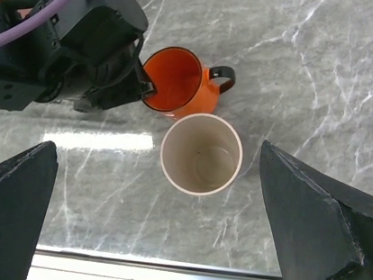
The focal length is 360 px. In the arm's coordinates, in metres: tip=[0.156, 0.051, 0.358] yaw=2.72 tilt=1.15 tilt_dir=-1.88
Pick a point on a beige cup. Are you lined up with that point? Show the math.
Beige cup: at (201, 153)
Spot straight below the gripper: (230, 188)
Error right in the picture: about -0.037 m
Error up in the picture: about 0.048 m
Picture right, in the arm's axes = (cos(yaw), sin(yaw)) = (cos(2.72), sin(2.72)) = (-0.912, 0.409)
Picture up, in the arm's axes = (-sin(yaw), cos(yaw)) = (-0.409, -0.912)
Move = error right * picture right + error up * picture up = -0.037 * (-0.912, 0.409) + 0.048 * (-0.409, -0.912) = (0.014, -0.059) m
New position = tip + move = (0.156, 0.051) + (0.014, -0.059) = (0.170, -0.008) m
Distance to move = sqrt(0.014^2 + (-0.059)^2) = 0.061 m
Lined up (within 0.02 m)? 0.061 >= 0.02, so no
